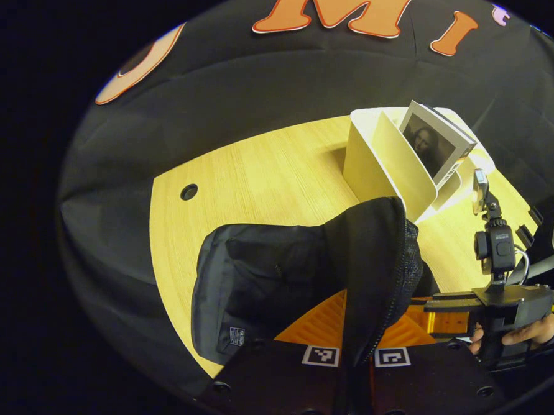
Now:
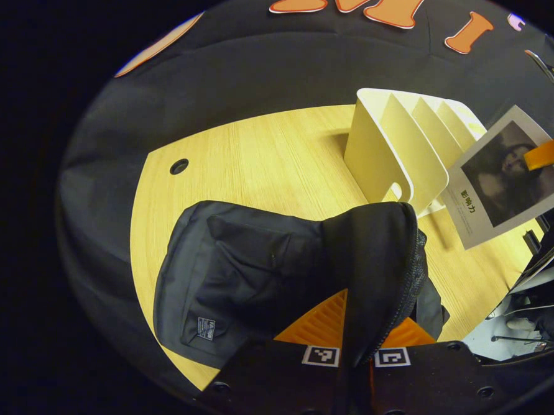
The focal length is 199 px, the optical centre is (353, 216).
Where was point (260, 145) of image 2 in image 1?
[264, 165]
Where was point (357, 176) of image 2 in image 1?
[357, 191]
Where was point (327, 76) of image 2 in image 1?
[319, 93]
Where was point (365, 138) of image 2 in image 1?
[361, 155]
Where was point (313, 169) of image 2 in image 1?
[316, 187]
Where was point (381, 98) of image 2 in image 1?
[372, 118]
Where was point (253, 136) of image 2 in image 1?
[256, 157]
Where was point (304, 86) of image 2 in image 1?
[298, 105]
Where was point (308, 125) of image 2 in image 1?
[306, 142]
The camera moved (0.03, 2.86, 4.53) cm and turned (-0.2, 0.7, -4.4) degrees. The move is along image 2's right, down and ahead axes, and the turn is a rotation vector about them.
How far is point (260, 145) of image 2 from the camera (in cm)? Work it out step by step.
Match in image 1: (264, 165)
Lens distortion: too large to triangulate
Estimated depth ≈ 42.7 cm
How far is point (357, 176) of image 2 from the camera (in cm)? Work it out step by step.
Match in image 1: (357, 191)
Lens distortion: too large to triangulate
Estimated depth ≈ 41.1 cm
